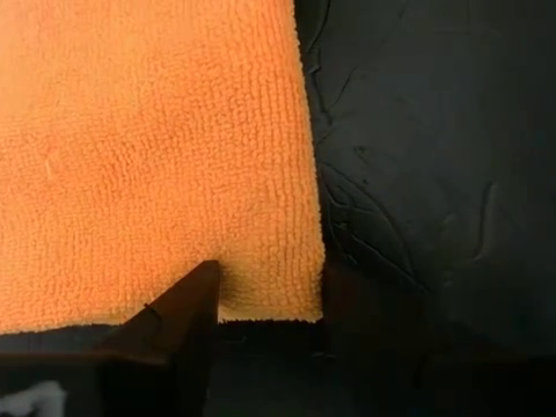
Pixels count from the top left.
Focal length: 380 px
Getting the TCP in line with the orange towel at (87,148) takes 6 centimeters left and 3 centimeters up.
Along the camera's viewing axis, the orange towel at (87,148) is 12 centimeters out.
